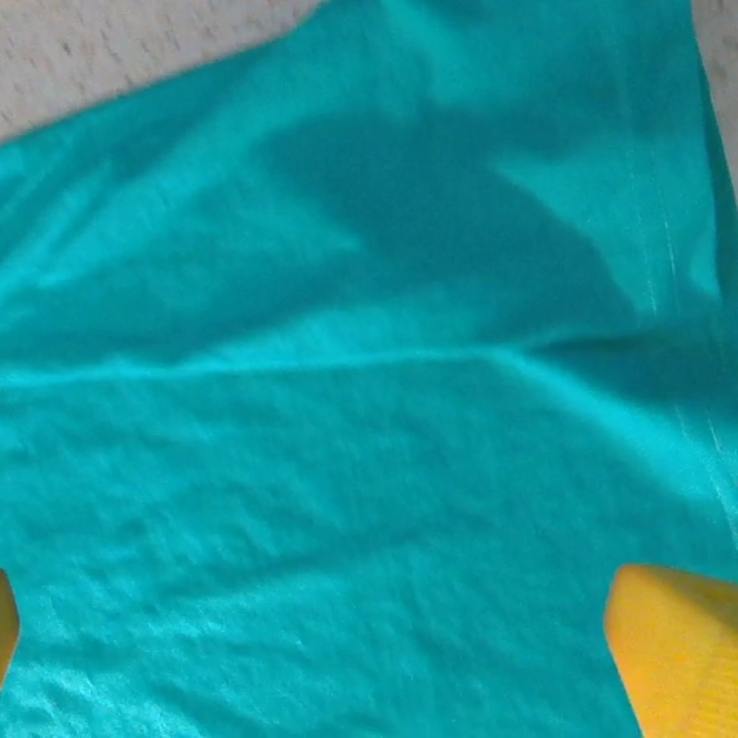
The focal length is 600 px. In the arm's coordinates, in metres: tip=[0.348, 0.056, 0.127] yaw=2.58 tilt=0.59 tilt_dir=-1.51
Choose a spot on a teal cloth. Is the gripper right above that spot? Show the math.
Teal cloth: pixel (309, 362)
Where the gripper would land: (433, 483)
Error right in the picture ≈ -0.042 m
Error up in the picture ≈ 0.041 m
Picture right, in the arm's axes = (cos(yaw), sin(yaw)) = (cos(2.58), sin(2.58)) = (-0.846, 0.533)
Picture up, in the arm's axes = (-sin(yaw), cos(yaw)) = (-0.533, -0.846)
Move = error right × picture right + error up × picture up = -0.042 × (-0.846, 0.533) + 0.041 × (-0.533, -0.846) = (0.014, -0.057) m
Goal = tip + move = (0.348, 0.056) + (0.014, -0.057) = (0.362, -0.001) m
Length of the move = √(0.014² + (-0.057)²) = 0.059 m
Lined up (within 0.02 m)? 0.059 ≥ 0.02, so no
